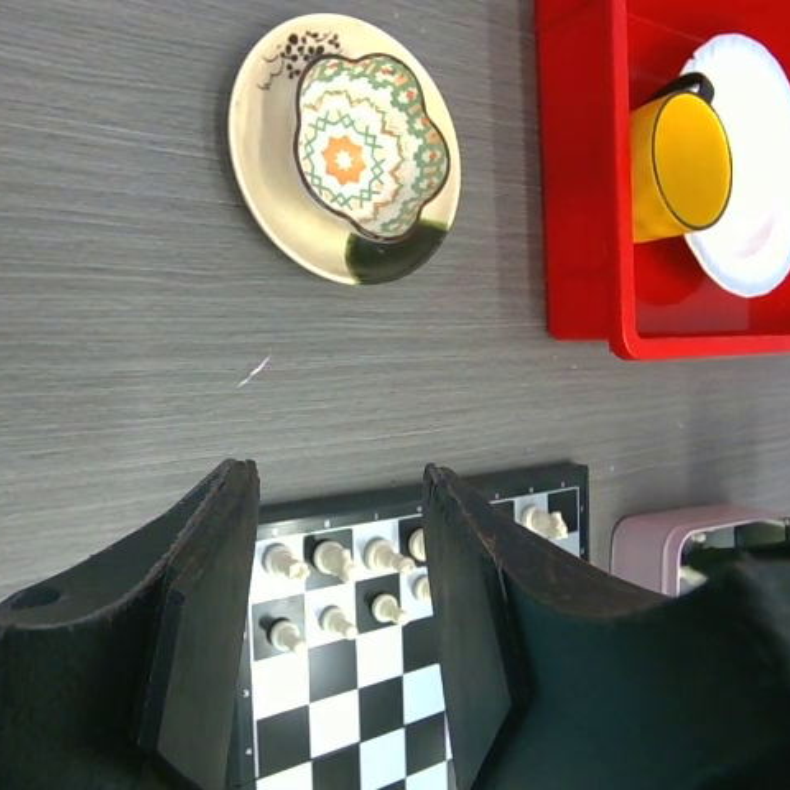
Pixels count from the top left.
Operator question: is the small pawn near (381, 558) on the right of the gripper? Reply YES or NO.

YES.

Operator question: is the cream saucer near (308, 234) on the right of the gripper? Reply YES or NO.

NO.

please estimate depth for the small pawn near (381, 558)
Use millimeters. Just the number.

376

find the forward offset of the cream saucer near (308, 234) from the fingertips along the gripper's pointing direction
Use millimeters. Just the number.

219

Compute the depth of the board near (344, 715) in camera coordinates. Use millimeters. Just the number.

368

